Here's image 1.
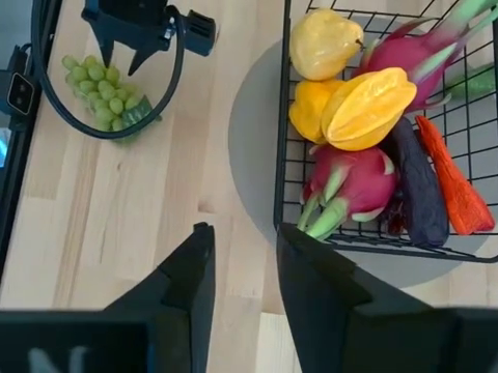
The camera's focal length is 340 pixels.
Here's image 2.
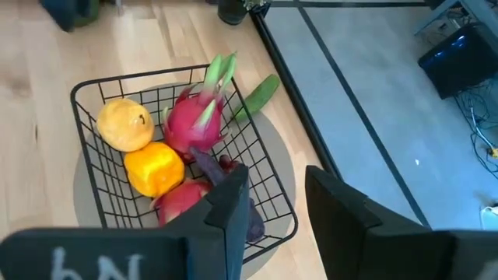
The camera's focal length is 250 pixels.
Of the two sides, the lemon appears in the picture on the left.
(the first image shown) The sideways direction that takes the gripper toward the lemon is right.
